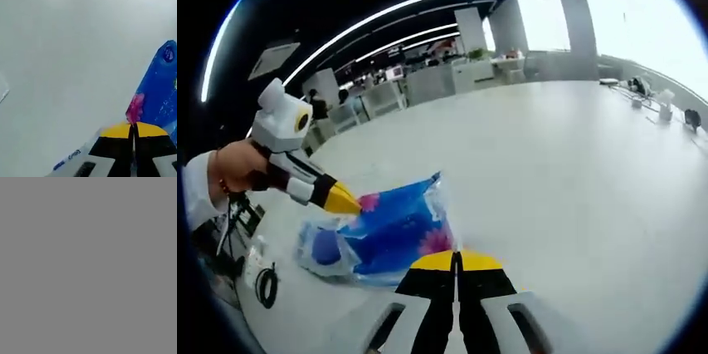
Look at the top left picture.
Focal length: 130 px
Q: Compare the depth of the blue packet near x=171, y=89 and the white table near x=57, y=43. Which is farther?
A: white table
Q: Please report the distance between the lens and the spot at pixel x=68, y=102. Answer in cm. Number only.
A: 20.9
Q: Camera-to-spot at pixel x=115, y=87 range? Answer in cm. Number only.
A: 21.8
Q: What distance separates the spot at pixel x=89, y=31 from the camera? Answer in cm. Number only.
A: 27.1
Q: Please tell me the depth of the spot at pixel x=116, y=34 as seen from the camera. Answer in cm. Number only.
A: 26.9
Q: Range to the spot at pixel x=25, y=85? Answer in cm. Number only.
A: 22.0
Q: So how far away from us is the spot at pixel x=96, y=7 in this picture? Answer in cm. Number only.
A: 31.3
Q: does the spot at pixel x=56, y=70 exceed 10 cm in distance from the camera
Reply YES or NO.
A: YES
